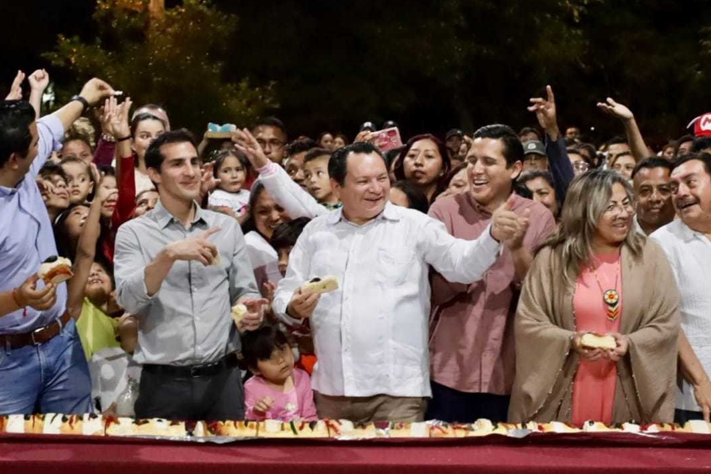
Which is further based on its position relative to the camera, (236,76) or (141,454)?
(236,76)

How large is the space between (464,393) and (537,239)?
2.26 ft

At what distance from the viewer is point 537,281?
909cm

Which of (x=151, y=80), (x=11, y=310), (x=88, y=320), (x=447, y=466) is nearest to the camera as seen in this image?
(x=447, y=466)

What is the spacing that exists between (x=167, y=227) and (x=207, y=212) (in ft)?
1.03

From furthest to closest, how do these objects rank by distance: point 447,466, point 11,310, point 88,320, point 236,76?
point 236,76 > point 88,320 > point 11,310 > point 447,466

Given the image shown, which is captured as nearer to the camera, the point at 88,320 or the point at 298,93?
the point at 88,320

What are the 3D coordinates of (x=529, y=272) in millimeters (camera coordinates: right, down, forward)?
(664, 135, 9181)

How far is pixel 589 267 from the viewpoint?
30.0 ft

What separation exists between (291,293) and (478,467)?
2.65m

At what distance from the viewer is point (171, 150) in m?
9.60

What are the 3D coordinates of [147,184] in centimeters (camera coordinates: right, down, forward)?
(-118, -30, 1366)

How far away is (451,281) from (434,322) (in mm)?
532

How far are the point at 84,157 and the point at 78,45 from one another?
1268 cm

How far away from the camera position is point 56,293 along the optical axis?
8.99 m

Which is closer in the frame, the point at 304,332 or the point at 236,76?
the point at 304,332

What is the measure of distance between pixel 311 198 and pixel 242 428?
14.1 feet

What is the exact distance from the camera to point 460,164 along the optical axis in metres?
13.6

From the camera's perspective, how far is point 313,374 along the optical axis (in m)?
9.58

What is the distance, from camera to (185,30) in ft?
87.0

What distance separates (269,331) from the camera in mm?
10579

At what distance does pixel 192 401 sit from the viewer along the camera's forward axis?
942 cm

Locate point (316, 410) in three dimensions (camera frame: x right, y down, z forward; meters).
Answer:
(-0.16, 0.71, 9.87)
